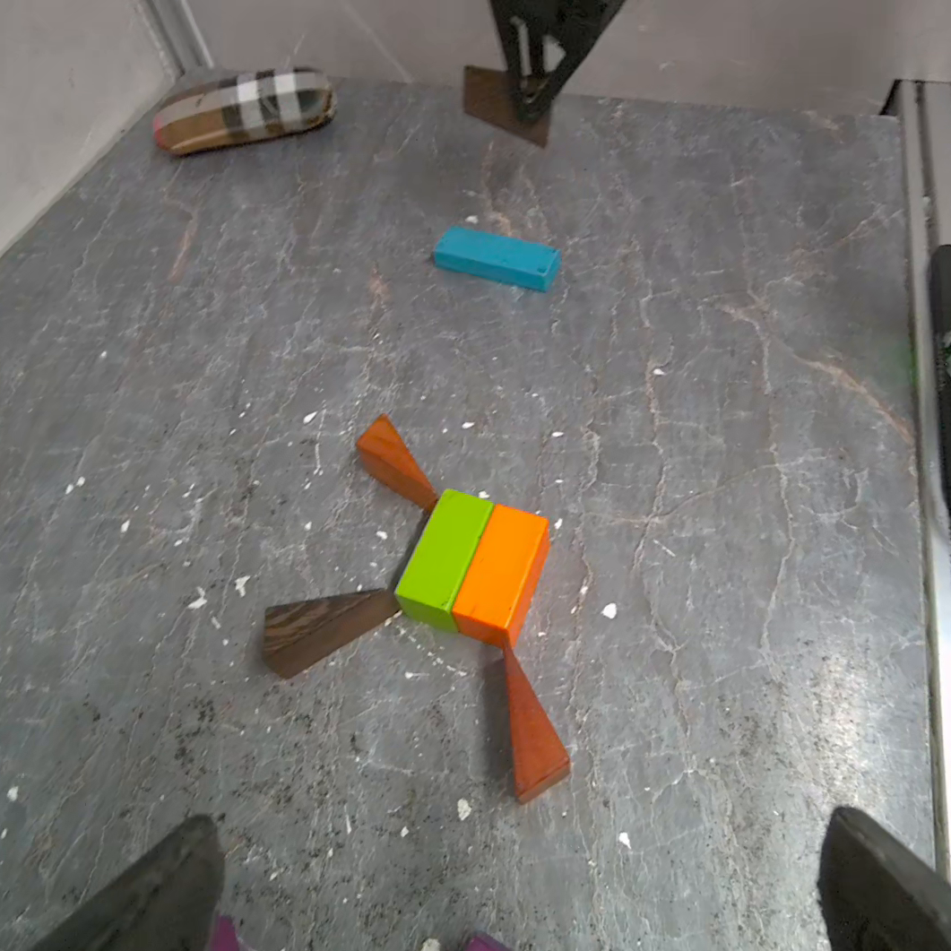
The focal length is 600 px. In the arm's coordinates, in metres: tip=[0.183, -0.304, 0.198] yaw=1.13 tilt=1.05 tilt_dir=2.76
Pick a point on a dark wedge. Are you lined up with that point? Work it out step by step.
Dark wedge: at (318, 632)
Where the gripper would land if lowered vertically: (568, 903)
Error right in the image ≈ -0.113 m
Error up in the image ≈ 0.104 m
Image right, in the arm's axes = (cos(yaw), sin(yaw)) = (cos(1.13), sin(1.13)) = (0.427, 0.904)
Image up, in the arm's axes = (-sin(yaw), cos(yaw)) = (-0.904, 0.427)
Move = error right × image right + error up × image up = -0.113 × (0.427, 0.904) + 0.104 × (-0.904, 0.427) = (-0.142, -0.058) m
New position = tip + move = (0.183, -0.304) + (-0.142, -0.058) = (0.041, -0.362) m
Length of the move = √((-0.142)² + (-0.058)²) = 0.153 m
Lined up (within 0.02 m)? 0.153 ≥ 0.02, so no
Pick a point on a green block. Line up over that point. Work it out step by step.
Green block: at (443, 557)
Where the gripper would land if lowered vertically: (568, 903)
Error right in the image ≈ -0.054 m
Error up in the image ≈ 0.137 m
Image right, in the arm's axes = (cos(yaw), sin(yaw)) = (cos(1.13), sin(1.13)) = (0.427, 0.904)
Image up, in the arm's axes = (-sin(yaw), cos(yaw)) = (-0.904, 0.427)
Move = error right × image right + error up × image up = -0.054 × (0.427, 0.904) + 0.137 × (-0.904, 0.427) = (-0.147, 0.010) m
New position = tip + move = (0.183, -0.304) + (-0.147, 0.010) = (0.036, -0.294) m
Length of the move = √((-0.147)² + 0.010²) = 0.147 m
Already lined up (within 0.02 m)? 0.147 ≥ 0.02, so no
